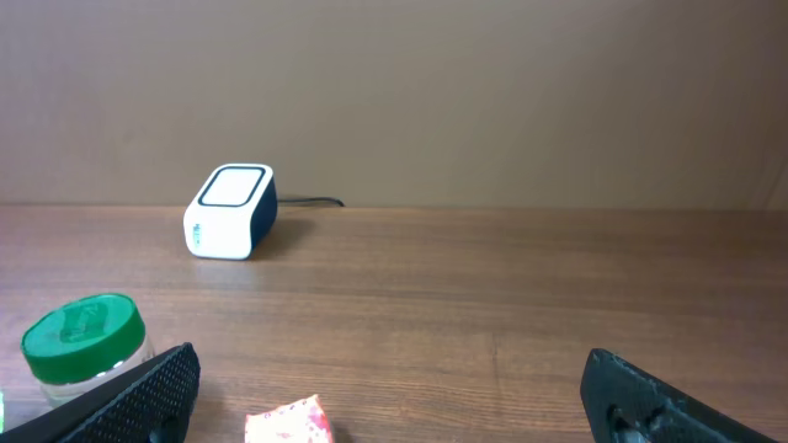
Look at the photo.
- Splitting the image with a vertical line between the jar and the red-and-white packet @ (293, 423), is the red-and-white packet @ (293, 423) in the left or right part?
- Right.
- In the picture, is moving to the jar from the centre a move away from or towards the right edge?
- Away from.
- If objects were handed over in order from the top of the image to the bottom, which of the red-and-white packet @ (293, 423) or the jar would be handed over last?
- The red-and-white packet.
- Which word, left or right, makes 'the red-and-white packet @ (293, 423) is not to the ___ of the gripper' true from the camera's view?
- Right.
